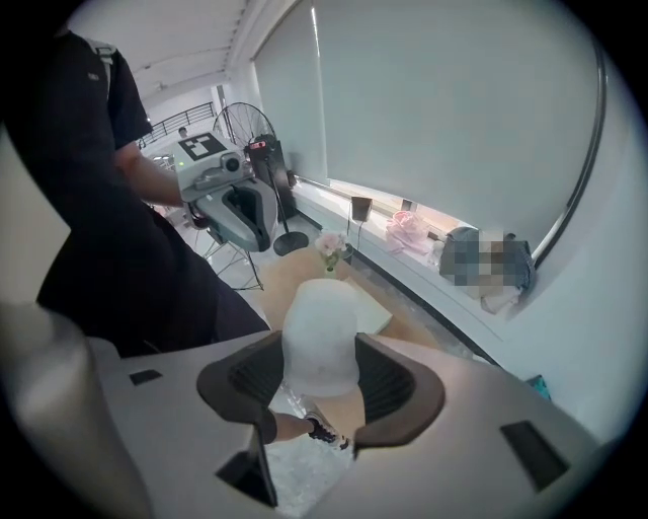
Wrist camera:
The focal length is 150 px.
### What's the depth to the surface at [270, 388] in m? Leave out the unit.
0.072

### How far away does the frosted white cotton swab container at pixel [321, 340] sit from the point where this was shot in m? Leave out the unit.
0.080

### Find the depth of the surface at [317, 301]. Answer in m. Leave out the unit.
0.092

